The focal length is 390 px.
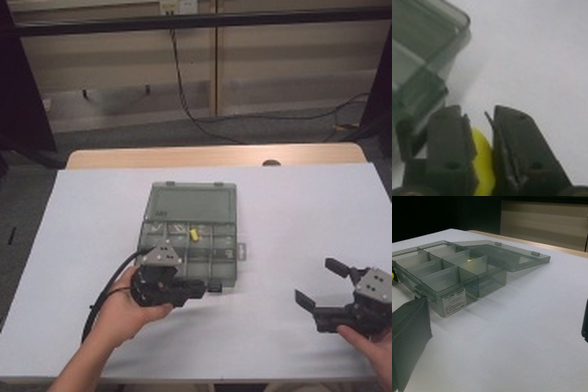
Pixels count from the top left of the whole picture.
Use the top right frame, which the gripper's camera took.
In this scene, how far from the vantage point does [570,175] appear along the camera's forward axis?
18.3cm

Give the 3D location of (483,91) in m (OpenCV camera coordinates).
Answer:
(-0.004, -0.003, 0.195)

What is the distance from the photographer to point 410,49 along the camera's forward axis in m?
0.187

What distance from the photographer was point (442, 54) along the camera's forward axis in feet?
0.476

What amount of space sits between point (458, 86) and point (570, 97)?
0.201 feet

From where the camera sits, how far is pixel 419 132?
0.147 meters

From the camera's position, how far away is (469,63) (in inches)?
8.01

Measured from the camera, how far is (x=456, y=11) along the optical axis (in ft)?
0.526

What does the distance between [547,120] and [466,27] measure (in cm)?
6.9

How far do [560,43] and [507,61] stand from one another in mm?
40

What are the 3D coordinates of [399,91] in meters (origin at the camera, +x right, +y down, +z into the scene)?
(-0.030, -0.002, 0.128)

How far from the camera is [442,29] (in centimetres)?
16.7

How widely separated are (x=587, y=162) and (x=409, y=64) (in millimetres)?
98

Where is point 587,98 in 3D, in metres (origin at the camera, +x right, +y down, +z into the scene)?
(0.051, 0.001, 0.214)

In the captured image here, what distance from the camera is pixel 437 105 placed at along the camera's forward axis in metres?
0.147

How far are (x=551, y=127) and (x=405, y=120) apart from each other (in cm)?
8.4

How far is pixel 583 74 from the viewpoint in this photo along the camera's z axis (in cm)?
22.5

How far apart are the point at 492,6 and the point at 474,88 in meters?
0.065
